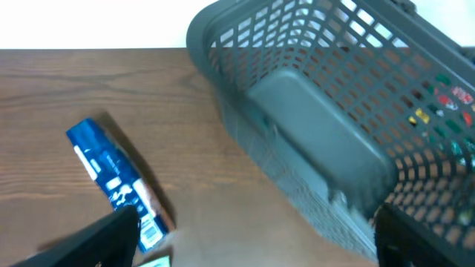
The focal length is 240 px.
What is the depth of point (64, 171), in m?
0.48
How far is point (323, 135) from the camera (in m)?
0.53
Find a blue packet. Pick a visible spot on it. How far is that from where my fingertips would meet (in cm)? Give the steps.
Where the fingertips would meet: at (236, 219), depth ≈ 9.5 cm
Blue packet: at (113, 171), depth ≈ 42.7 cm
Forward = object depth - fingertip depth = 42.7 - 9.5 = 33.2 cm
Right of the fingertips ≈ -22.3 cm
Down from the fingertips ≈ 3.3 cm
Straight-line distance = sqrt(forward^2 + right^2 + down^2) = sqrt(33.2^2 + (-22.3)^2 + 3.3^2) = 40.1 cm
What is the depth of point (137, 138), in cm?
52.2
